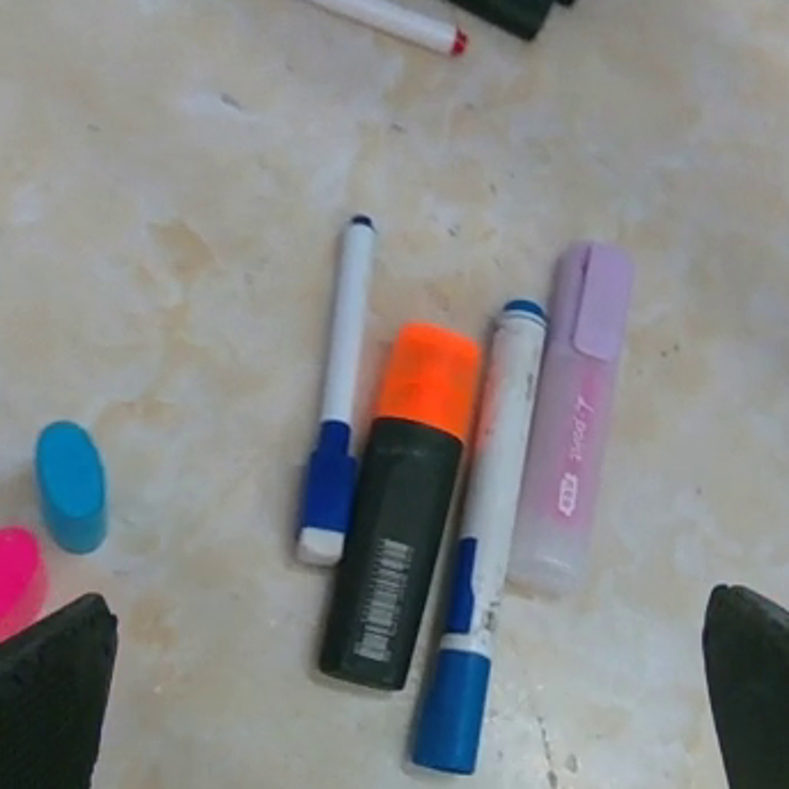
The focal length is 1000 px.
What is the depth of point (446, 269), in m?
0.321
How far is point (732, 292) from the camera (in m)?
0.352
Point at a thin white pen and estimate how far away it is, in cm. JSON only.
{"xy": [436, 35], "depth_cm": 34.1}
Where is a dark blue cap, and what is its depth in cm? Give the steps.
Location: (457, 691)
Edge pixels: (442, 769), (461, 651)
Span in pixels = √((461 − 442)² + (769 − 651)²) = 120 px
Actual span ≈ 3.1 cm
Distance from the camera = focal length × actual span ÷ span in pixels = 1000 × 3.1 ÷ 120 = 25.8 cm
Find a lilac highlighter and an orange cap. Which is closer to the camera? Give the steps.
Lilac highlighter: at (597, 271), depth ≈ 31.7 cm
Orange cap: at (430, 386), depth ≈ 28.7 cm
Depths: 28.7 < 31.7
Closer: orange cap
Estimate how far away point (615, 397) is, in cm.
32.4
